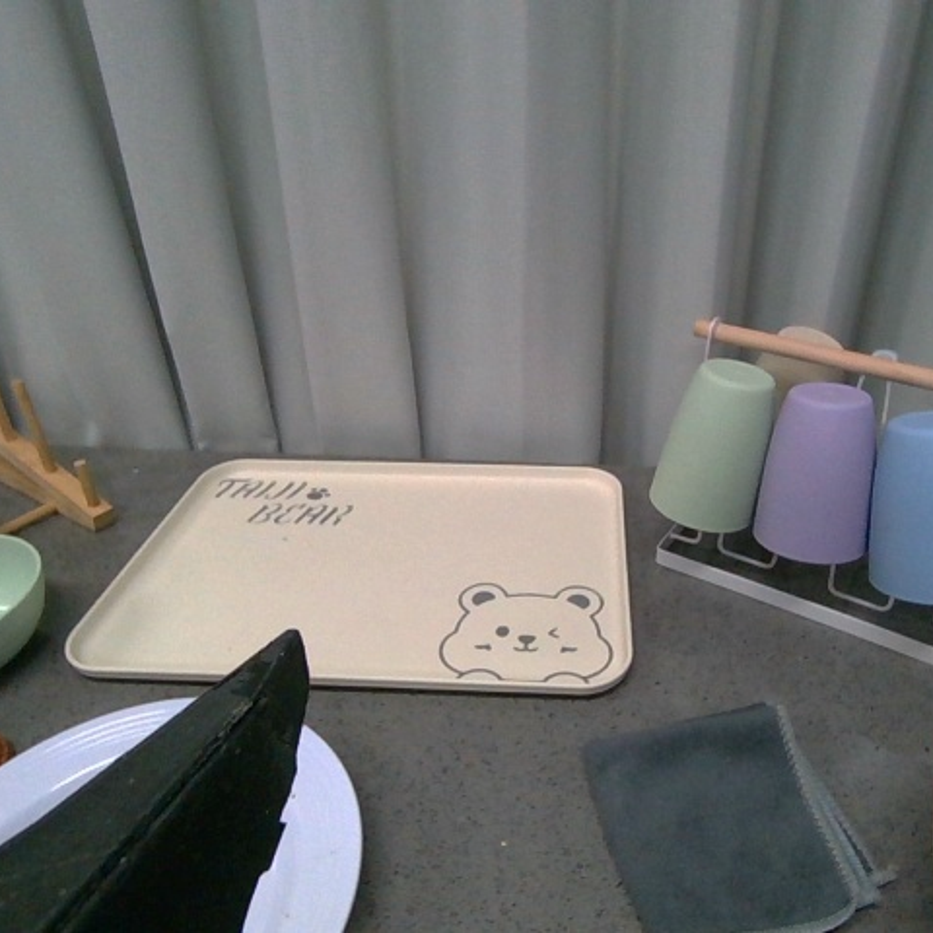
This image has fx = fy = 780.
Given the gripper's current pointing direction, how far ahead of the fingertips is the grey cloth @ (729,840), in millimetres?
169 millimetres ahead.
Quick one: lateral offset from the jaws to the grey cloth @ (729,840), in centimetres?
Should be 8.4 centimetres to the right.
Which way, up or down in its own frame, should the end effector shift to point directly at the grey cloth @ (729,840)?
Go down.
